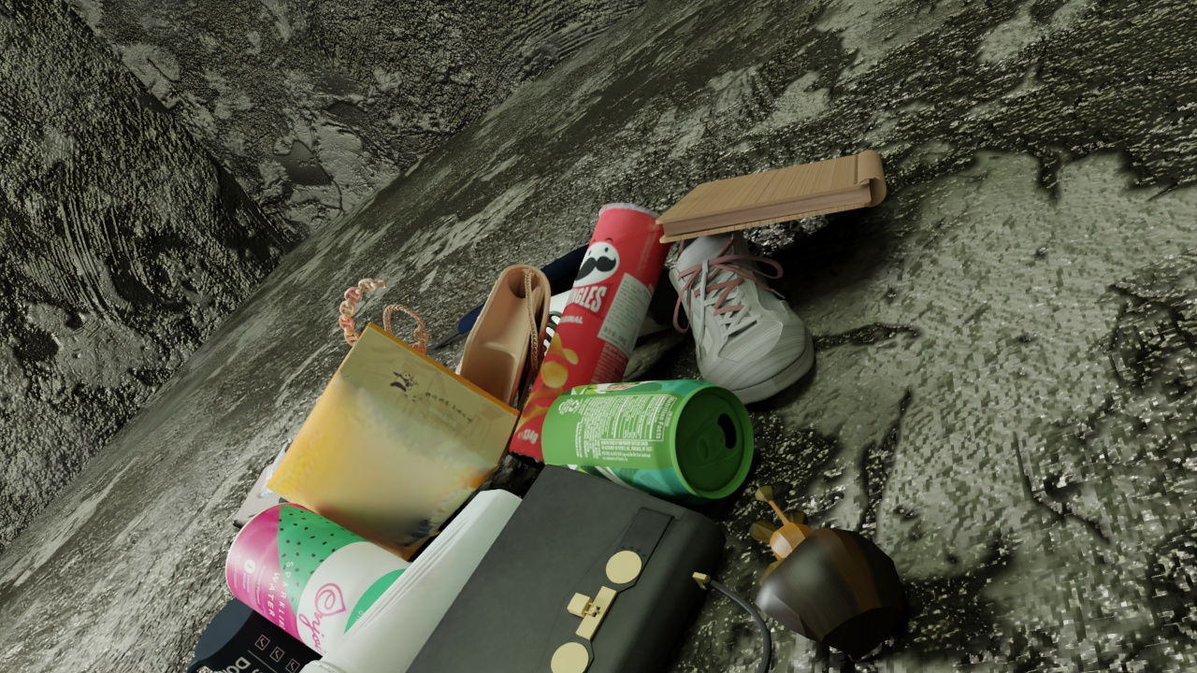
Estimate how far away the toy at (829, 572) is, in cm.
44.1
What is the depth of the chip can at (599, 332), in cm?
72.1
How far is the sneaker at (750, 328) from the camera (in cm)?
69.1
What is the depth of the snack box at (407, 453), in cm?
72.5
